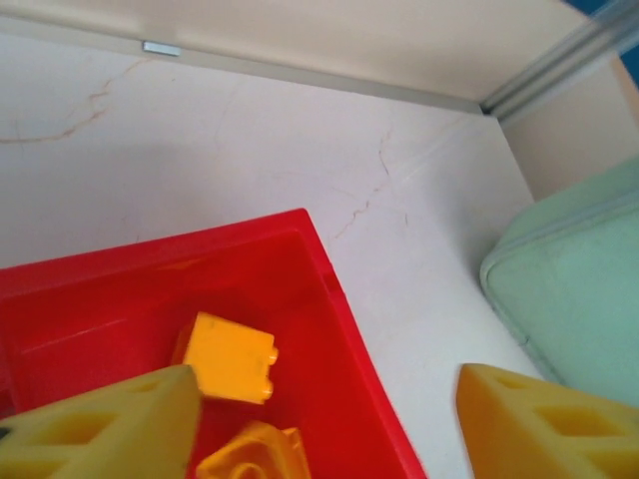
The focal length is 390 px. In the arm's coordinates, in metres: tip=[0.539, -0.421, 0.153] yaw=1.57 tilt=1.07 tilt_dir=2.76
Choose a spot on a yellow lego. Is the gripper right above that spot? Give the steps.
Yellow lego: at (230, 354)
Going straight down, the gripper lands at: (180, 418)
Error right in the picture: about 0.008 m
Error up in the picture: about 0.024 m
Picture right, in the arm's axes = (cos(yaw), sin(yaw)) = (cos(1.57), sin(1.57)) = (0.001, 1.000)
Picture up, in the arm's axes = (-sin(yaw), cos(yaw)) = (-1.000, 0.001)
Move = error right * picture right + error up * picture up = 0.008 * (0.001, 1.000) + 0.024 * (-1.000, 0.001) = (-0.024, 0.008) m
New position = tip + move = (0.539, -0.421) + (-0.024, 0.008) = (0.515, -0.413) m
Length of the move = sqrt((-0.024)^2 + 0.008^2) = 0.025 m
Lined up (within 0.02 m)? 0.025 >= 0.02, so no
